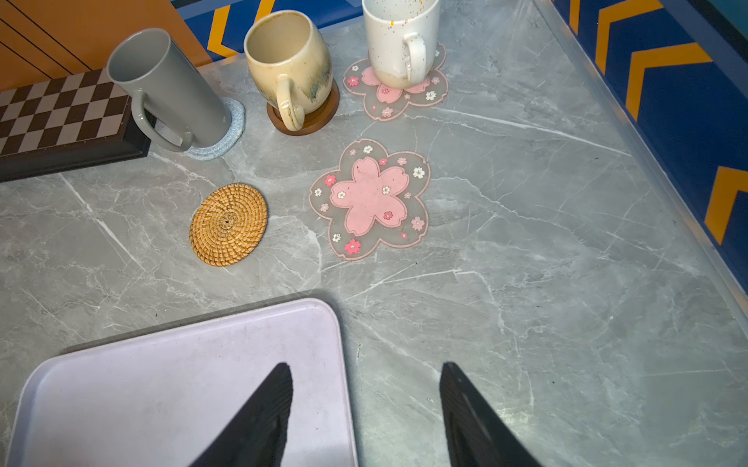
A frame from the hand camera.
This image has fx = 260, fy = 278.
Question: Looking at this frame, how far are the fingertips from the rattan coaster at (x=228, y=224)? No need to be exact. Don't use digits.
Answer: Twelve inches.

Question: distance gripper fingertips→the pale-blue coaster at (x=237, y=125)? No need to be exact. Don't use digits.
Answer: Sixteen inches.

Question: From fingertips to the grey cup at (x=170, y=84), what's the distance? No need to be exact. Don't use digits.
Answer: Fifteen inches.

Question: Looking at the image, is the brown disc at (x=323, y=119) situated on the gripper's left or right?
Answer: Left.

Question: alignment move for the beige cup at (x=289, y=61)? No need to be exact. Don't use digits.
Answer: Left three inches, then up four inches.

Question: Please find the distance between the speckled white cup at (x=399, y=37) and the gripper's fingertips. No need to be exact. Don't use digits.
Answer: Thirteen inches.

